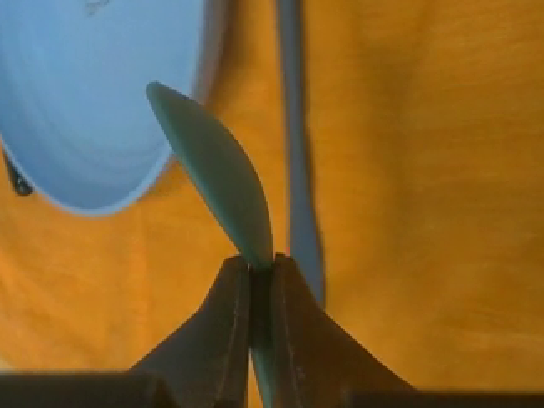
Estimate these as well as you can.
Prompt: How far away does the spot at pixel [479, 340] sit from the point where this was shot in millimetres?
Response: I'd estimate 178mm.

Prompt: The spot at pixel [312, 127] and the spot at pixel [32, 141]: distance in millimetres?
Response: Roughly 166mm.

Prompt: Which would the camera see as farther away: the spot at pixel [375, 211] or the spot at pixel [256, 385]?
Response: Probably the spot at pixel [375, 211].

Prompt: What depth would a depth sensor at the camera report for the spot at pixel [379, 221] in millimetres?
Response: It's roughly 192mm from the lens.

